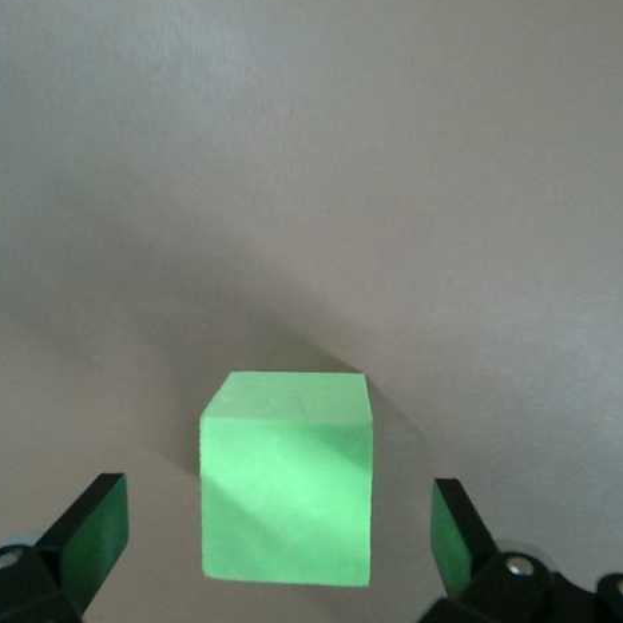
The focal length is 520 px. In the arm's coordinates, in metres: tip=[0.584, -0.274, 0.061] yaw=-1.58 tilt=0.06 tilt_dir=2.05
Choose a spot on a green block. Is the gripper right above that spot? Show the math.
Green block: at (286, 479)
Going straight down, the gripper lands at: (282, 494)
Gap right in the image ≈ 0.001 m
Gap up in the image ≈ 0.006 m
Image right, in the arm's axes = (cos(yaw), sin(yaw)) = (cos(-1.58), sin(-1.58)) = (-0.009, -1.000)
Image up, in the arm's axes = (-sin(yaw), cos(yaw)) = (1.000, -0.009)
Move = gap right × image right + gap up × image up = 0.001 × (-0.009, -1.000) + 0.006 × (1.000, -0.009) = (0.006, -0.001) m
Target = tip + move = (0.584, -0.274) + (0.006, -0.001) = (0.590, -0.275) m
Length of the move = √(0.006² + (-0.001)²) = 0.006 m
Lined up (within 0.02 m)? 0.006 < 0.02, so yes
